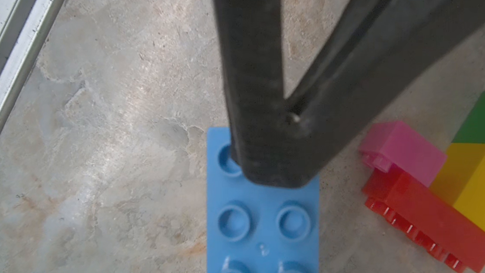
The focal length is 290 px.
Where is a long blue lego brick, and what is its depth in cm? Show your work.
Pixel: (262, 242)
Edge pixels: (206, 248), (318, 249)
Size in the image = sqrt((318 - 206)^2 + (249 - 248)^2) = 112 px
Physical size: about 3.3 cm
Distance from the camera = focal length * physical size / size in the image = 290 * 3.3 / 112 = 8.5 cm
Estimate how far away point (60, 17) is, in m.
0.180
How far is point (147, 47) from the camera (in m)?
0.183
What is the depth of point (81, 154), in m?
0.179
